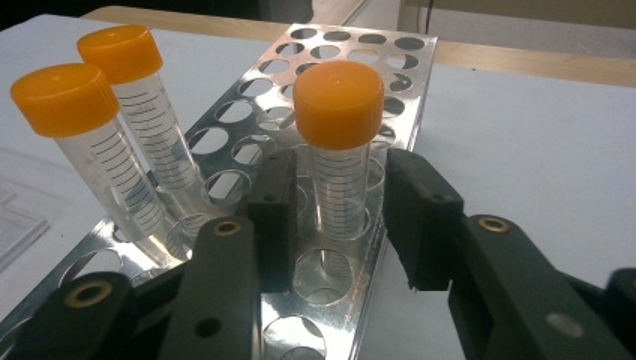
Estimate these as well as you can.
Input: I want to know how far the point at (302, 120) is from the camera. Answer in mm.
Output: 69
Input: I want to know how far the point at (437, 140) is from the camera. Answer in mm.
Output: 254
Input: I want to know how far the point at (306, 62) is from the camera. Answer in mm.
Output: 198
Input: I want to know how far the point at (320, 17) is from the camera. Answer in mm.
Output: 2262
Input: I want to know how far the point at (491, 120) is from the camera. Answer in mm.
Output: 267
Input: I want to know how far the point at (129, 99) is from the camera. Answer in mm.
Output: 105
